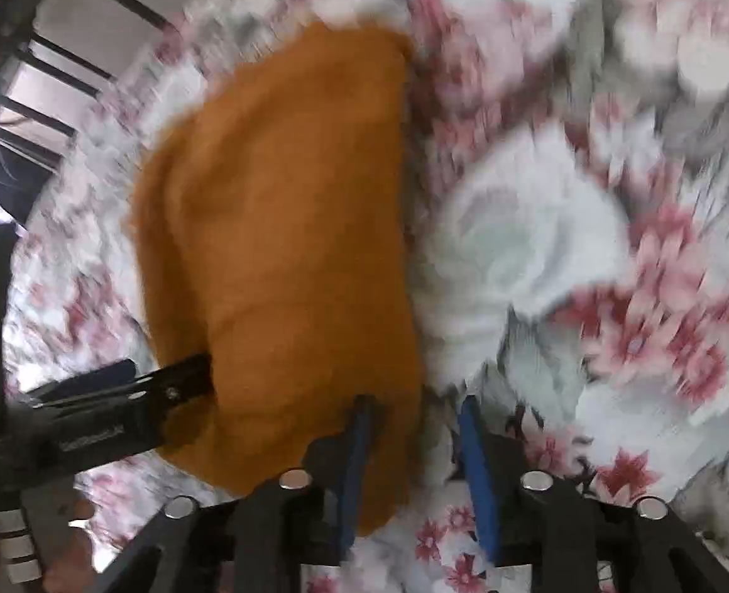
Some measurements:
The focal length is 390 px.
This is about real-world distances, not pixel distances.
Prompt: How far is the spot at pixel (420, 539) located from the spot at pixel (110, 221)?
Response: 0.390 metres.

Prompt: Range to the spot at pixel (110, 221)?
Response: 0.332 metres.

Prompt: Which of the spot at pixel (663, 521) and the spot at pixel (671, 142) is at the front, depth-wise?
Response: The spot at pixel (663, 521).

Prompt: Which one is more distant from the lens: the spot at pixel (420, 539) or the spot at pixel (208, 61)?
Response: The spot at pixel (208, 61).

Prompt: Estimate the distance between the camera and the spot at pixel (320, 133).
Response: 0.130 metres.

